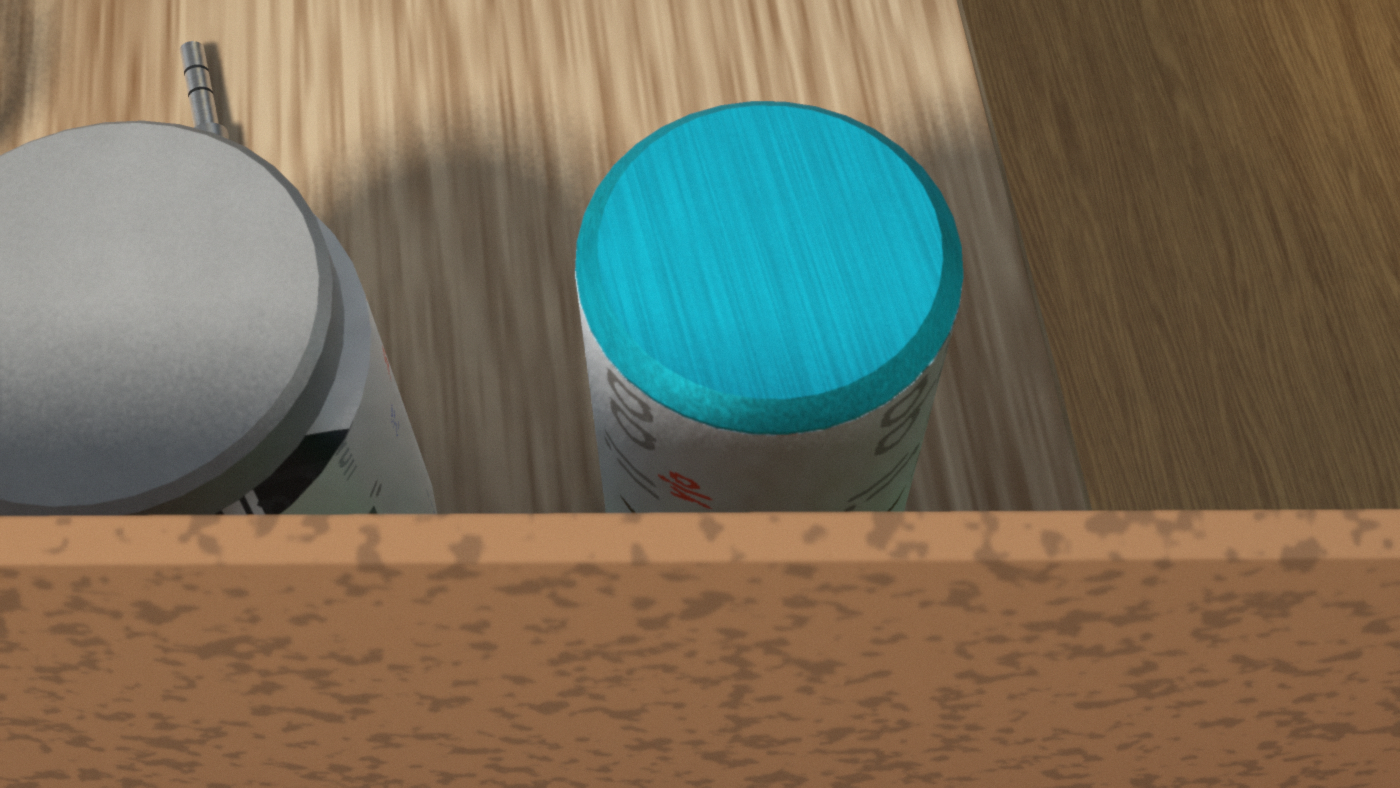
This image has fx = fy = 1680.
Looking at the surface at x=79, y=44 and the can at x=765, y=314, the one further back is the surface at x=79, y=44.
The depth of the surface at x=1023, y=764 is 9 in.
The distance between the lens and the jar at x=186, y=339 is 11 in.
